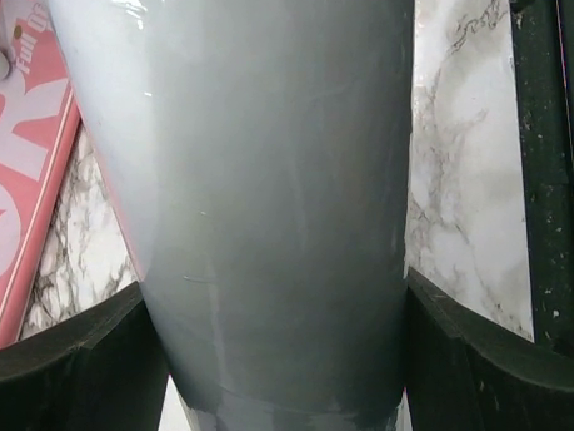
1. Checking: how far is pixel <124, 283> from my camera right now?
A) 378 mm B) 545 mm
A) 378 mm
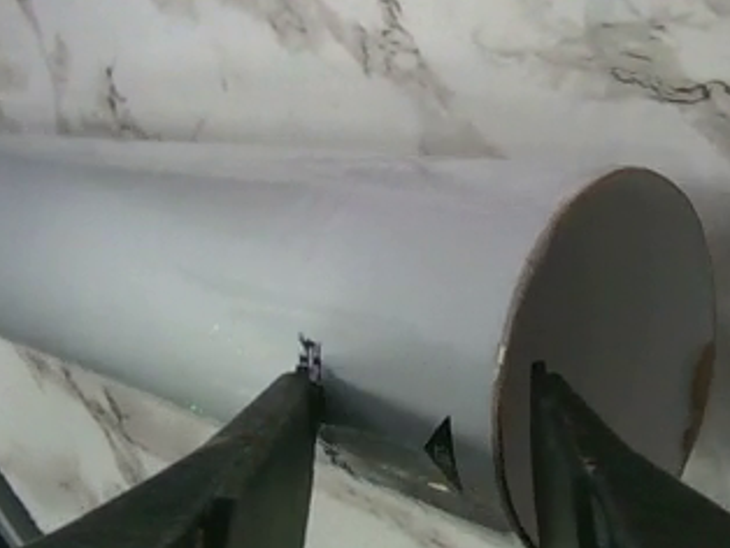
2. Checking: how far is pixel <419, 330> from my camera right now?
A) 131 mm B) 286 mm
A) 131 mm
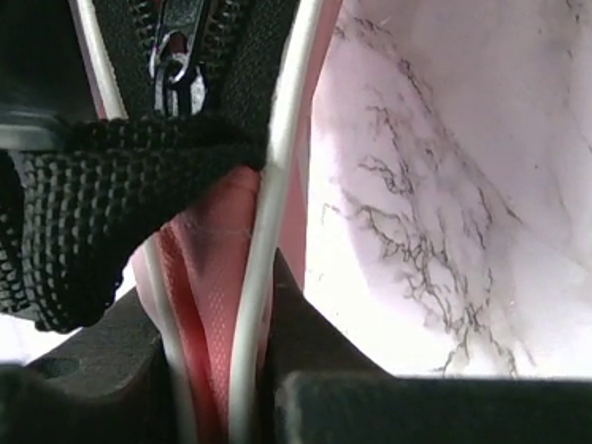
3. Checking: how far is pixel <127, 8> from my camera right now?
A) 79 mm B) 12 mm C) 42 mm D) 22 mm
A) 79 mm
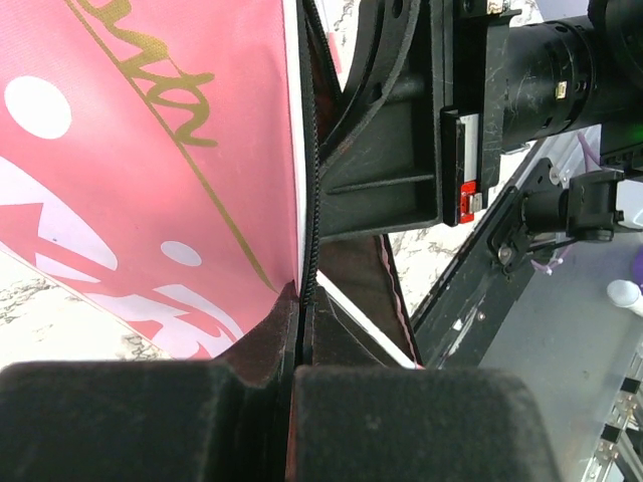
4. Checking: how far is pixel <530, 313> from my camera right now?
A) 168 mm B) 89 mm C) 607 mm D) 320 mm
C) 607 mm
